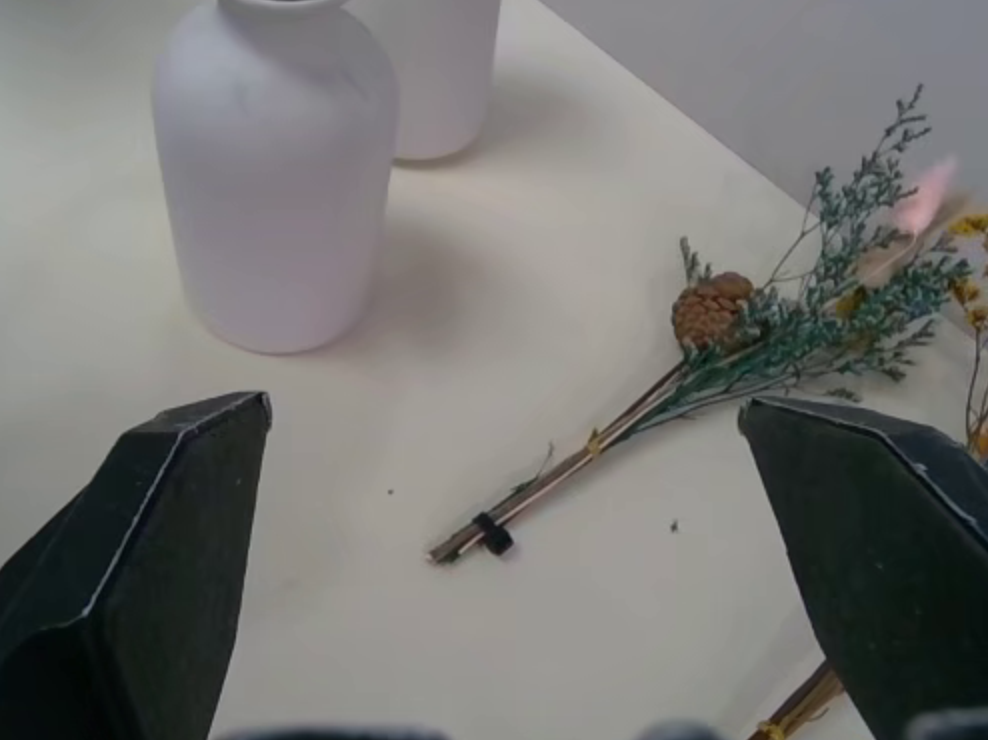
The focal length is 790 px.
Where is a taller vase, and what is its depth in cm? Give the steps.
Location: (277, 93)
Edges: (154, 122), (393, 146)
Size in the image = sqrt((393 - 154)^2 + (146 - 122)^2) = 240 px
Real size ≈ 7.3 cm
Depth = focal length * real size / size in the image = 790 * 7.3 / 240 = 24.0 cm
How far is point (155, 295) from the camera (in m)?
0.31
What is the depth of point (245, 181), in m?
0.24
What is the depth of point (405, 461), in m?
0.29
